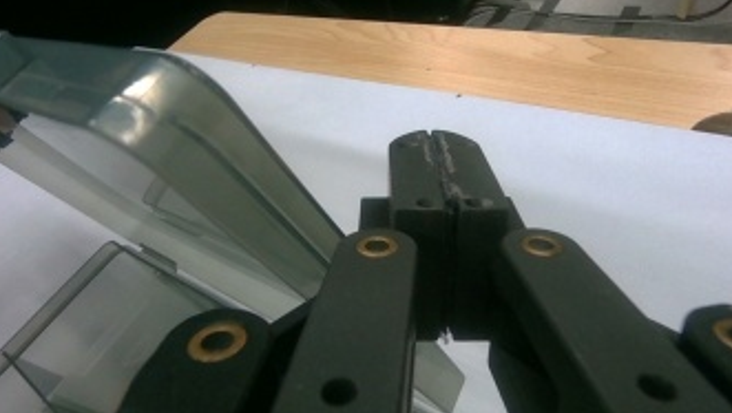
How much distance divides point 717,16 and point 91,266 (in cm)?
155.7

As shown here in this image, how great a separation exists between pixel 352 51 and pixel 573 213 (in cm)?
26.4

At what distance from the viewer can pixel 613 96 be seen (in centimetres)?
28.7

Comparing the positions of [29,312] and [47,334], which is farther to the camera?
[29,312]

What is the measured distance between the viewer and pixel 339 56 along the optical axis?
1.377 feet

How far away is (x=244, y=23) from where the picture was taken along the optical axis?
0.527 meters

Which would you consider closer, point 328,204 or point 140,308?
point 140,308

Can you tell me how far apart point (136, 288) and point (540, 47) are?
0.301 m

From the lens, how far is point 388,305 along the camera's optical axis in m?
0.062

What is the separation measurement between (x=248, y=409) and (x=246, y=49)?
0.480 metres

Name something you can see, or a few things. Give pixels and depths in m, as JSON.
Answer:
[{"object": "curved lid", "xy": [151, 129], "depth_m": 0.076}]

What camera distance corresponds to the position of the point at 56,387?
0.680 ft

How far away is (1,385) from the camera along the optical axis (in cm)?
22.7

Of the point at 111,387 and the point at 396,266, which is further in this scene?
the point at 111,387

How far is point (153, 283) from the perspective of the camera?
235mm

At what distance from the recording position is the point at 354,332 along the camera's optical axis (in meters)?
0.058

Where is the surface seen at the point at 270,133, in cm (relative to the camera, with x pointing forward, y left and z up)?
(34.2, 6.6, 5.2)

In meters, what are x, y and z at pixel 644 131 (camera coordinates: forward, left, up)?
(0.237, -0.144, 0.039)
